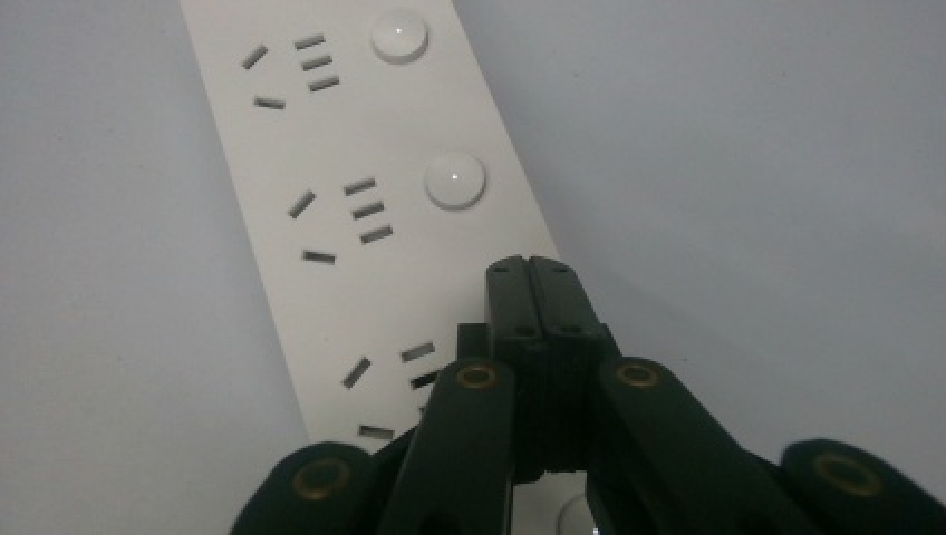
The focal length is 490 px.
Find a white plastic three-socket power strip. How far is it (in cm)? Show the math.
Position in the image: (384, 195)
Edge pixels: (250, 233), (513, 155)
Apparent size = √((513 − 250)² + (233 − 155)²) = 274 px
Actual size ≈ 6.4 cm
Distance from the camera = focal length × actual size ÷ apparent size = 490 × 6.4 ÷ 274 = 11.4 cm
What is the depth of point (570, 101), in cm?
15.5
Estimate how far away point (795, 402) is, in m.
0.138
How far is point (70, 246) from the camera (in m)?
0.141
